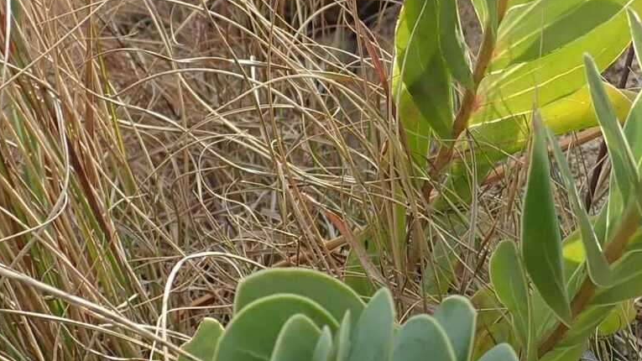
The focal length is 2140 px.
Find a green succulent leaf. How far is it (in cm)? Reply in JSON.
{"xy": [542, 229], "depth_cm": 47.2}
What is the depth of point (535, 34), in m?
0.55
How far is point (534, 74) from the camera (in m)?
0.56
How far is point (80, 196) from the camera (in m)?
0.56
